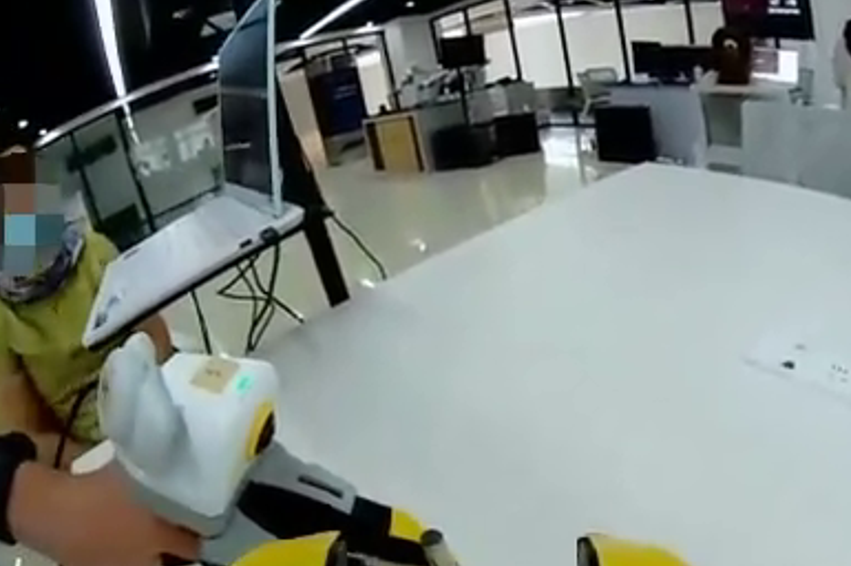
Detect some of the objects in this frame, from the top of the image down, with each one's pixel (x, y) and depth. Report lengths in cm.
1. black computer monitor: [458, 51]; 434.3 cm
2. black computer monitor: [646, 56]; 410.9 cm
3. black computer monitor: [679, 63]; 397.7 cm
4. white office chair: [595, 85]; 453.2 cm

